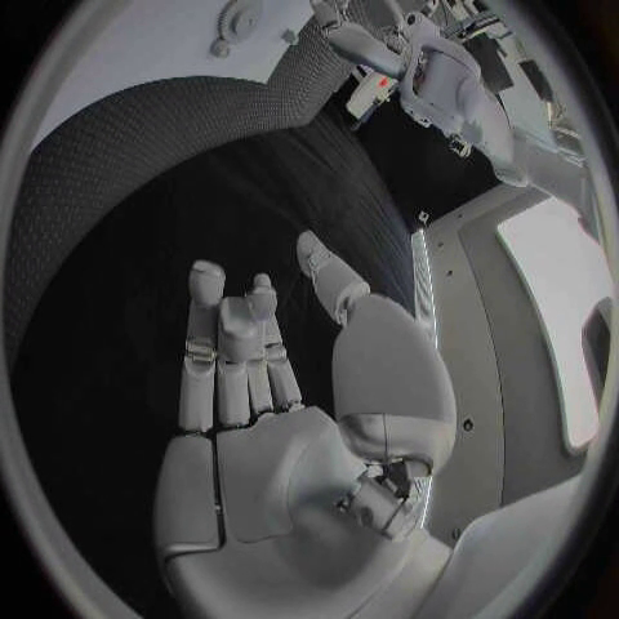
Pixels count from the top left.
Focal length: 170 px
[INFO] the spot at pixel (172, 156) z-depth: 19.9 centimetres.
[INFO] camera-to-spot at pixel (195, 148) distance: 23.8 centimetres.
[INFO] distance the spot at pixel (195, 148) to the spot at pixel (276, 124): 29.6 centimetres.
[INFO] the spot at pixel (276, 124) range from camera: 41.1 centimetres.
